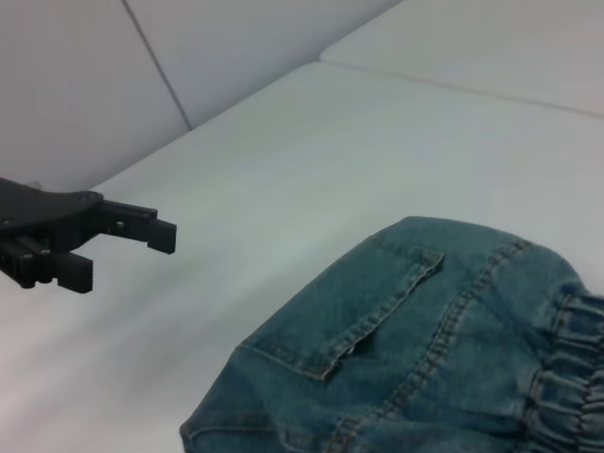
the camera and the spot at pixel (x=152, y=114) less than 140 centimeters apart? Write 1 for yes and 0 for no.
1
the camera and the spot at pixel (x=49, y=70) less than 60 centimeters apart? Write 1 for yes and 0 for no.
0
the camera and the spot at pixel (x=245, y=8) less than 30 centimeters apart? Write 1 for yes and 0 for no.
0
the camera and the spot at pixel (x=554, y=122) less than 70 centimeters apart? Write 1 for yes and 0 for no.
1
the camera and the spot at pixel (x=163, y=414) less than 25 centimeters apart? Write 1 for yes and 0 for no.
0
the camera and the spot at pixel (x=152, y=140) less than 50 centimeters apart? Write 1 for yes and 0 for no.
0
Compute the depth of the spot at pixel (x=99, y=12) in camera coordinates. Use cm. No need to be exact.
77
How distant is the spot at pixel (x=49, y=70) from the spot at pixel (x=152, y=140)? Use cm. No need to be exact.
15
